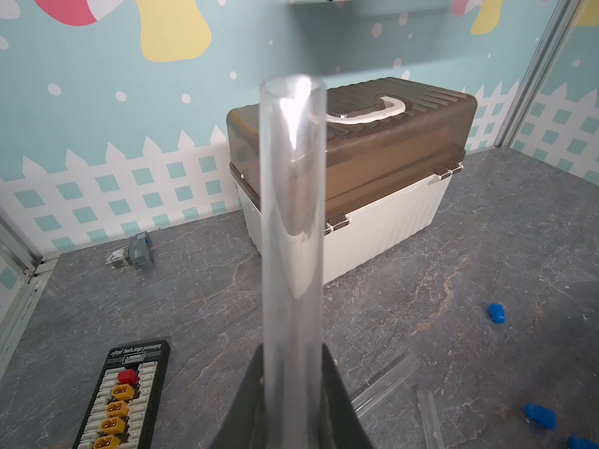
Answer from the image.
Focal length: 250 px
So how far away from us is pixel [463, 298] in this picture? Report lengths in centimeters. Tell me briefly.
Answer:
The distance between the lens and pixel [463, 298] is 37.4 cm.
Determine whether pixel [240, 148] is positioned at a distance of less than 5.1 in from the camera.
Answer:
no
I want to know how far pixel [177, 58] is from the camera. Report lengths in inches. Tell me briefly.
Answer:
The distance from the camera to pixel [177, 58] is 15.2 in.
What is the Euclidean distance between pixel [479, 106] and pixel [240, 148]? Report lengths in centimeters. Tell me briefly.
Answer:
The estimated distance from pixel [240, 148] to pixel [479, 106] is 70.2 cm.
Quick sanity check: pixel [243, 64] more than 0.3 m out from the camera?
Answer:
yes
